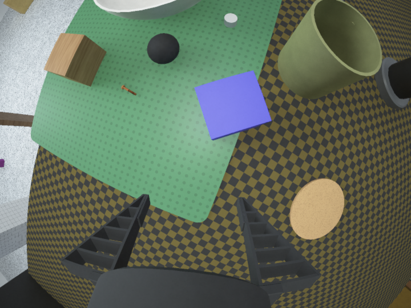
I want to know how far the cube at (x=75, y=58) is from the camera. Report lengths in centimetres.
17.2 centimetres
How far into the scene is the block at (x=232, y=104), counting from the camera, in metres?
0.151 metres
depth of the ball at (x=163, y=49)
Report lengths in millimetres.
181 millimetres
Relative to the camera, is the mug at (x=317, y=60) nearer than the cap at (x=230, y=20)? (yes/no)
Yes
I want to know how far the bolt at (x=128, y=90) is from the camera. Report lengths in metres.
0.219 metres
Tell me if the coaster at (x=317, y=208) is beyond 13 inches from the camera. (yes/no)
No
